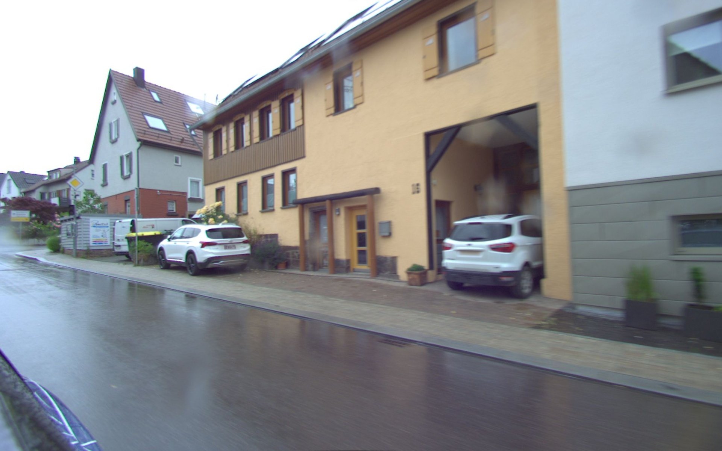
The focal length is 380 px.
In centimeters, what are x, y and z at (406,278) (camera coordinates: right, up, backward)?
(136, -140, -993)

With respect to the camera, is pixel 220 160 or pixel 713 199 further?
pixel 220 160

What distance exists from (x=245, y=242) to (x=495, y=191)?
335 inches

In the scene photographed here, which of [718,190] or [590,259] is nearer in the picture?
[718,190]

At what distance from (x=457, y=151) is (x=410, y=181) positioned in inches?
77.8

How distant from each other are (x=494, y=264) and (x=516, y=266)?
41 centimetres

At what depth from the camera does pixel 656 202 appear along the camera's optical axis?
5801mm

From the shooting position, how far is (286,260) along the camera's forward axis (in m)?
13.5

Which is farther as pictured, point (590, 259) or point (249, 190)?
point (249, 190)

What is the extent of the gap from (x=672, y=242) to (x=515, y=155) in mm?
6593

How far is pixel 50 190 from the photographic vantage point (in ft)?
168

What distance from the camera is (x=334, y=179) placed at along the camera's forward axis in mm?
11948

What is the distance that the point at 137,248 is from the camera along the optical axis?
51.9 feet

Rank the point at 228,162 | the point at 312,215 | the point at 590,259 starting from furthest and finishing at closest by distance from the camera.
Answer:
the point at 228,162, the point at 312,215, the point at 590,259

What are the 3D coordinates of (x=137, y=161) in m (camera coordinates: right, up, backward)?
(-13.74, 3.87, -23.62)

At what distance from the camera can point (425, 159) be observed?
31.6 feet

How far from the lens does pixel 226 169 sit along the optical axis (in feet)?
55.1

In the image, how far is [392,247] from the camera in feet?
33.6

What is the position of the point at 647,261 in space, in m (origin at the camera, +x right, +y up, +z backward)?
(4.53, -0.57, -5.81)

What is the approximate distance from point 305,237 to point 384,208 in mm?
3540

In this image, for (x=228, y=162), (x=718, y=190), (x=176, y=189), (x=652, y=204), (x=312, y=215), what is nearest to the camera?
(x=718, y=190)

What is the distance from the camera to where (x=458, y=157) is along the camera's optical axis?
425 inches

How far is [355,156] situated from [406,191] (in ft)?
7.44
